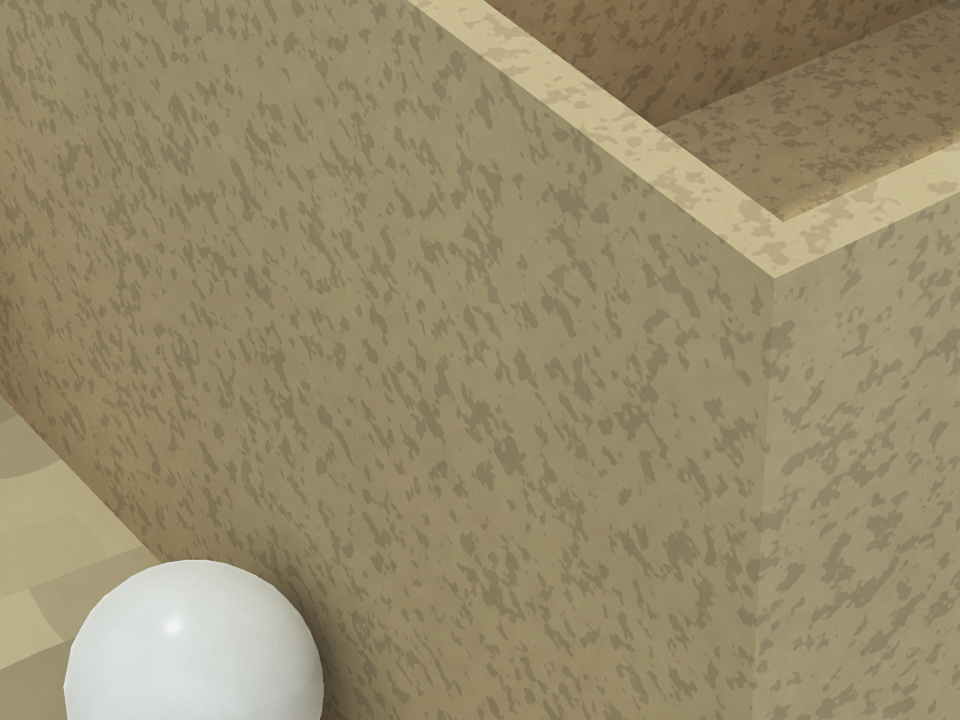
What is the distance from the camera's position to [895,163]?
90.8 centimetres

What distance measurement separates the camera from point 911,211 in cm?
52.4

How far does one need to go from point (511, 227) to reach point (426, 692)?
0.475 ft

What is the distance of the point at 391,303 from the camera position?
2.058 feet

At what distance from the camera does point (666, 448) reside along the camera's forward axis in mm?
560

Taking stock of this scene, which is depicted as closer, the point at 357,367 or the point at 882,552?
the point at 882,552

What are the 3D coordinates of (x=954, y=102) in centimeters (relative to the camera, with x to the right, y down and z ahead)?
(13.6, -7.4, 93.1)

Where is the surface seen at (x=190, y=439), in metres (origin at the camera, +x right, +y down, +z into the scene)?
(-0.066, 0.018, 0.741)

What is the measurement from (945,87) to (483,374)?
0.366m

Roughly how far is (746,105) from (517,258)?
365 millimetres

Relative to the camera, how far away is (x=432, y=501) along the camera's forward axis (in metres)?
0.646

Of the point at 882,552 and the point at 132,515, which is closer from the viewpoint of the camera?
the point at 882,552

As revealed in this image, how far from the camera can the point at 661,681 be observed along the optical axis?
59.4cm

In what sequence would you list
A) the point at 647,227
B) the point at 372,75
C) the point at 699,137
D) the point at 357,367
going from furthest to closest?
the point at 699,137
the point at 357,367
the point at 372,75
the point at 647,227

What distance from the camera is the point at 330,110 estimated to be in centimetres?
61.8

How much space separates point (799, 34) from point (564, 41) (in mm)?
90

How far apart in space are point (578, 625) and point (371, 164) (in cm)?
9.5

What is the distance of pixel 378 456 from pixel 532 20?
242 mm

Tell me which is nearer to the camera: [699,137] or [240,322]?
[240,322]

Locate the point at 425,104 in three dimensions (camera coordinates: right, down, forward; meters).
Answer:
(-0.010, -0.046, 0.585)

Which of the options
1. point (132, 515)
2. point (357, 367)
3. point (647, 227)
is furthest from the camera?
point (132, 515)

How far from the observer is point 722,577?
1.839ft

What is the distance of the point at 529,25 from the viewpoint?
87.2 centimetres
